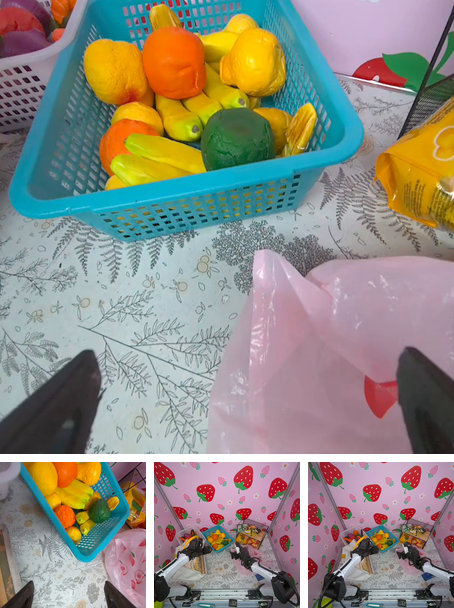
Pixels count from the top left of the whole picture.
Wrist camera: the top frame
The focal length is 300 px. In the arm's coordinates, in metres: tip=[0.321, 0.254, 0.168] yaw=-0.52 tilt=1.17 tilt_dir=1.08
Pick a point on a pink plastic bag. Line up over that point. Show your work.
Pink plastic bag: pixel (430, 319)
Where the gripper would land: (259, 425)
Error right in the image: about 0.102 m
Error up in the image: about 0.039 m
Image right, in the arm's axes = (cos(yaw), sin(yaw)) = (cos(-0.52), sin(-0.52)) = (0.868, -0.497)
Image up, in the arm's axes = (-sin(yaw), cos(yaw)) = (0.497, 0.868)
Move = error right * image right + error up * image up = 0.102 * (0.868, -0.497) + 0.039 * (0.497, 0.868) = (0.108, -0.017) m
New position = tip + move = (0.321, 0.254) + (0.108, -0.017) = (0.429, 0.237) m
Distance to move = sqrt(0.108^2 + (-0.017)^2) = 0.109 m
Lined up before moving (within 0.02 m)? 0.109 >= 0.02, so no
